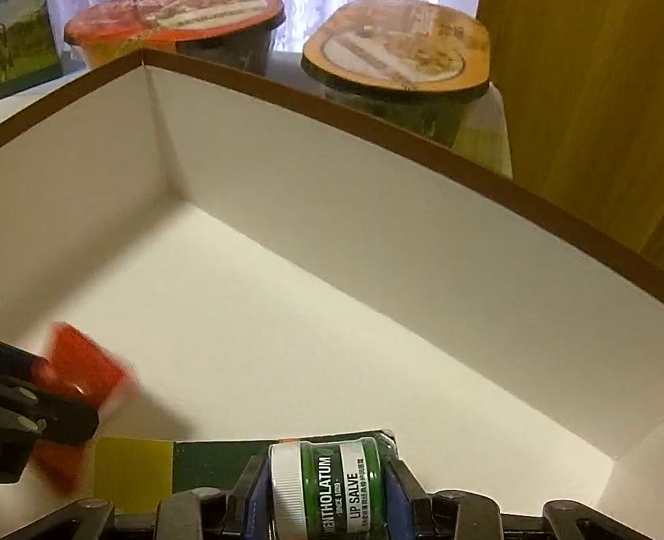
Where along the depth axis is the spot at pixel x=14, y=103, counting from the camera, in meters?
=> 0.466 m
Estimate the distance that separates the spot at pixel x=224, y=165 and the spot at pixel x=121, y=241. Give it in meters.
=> 0.090 m
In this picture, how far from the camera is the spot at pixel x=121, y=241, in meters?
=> 0.316 m
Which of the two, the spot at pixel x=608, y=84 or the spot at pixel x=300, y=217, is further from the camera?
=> The spot at pixel x=608, y=84
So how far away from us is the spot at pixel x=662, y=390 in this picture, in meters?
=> 0.179 m
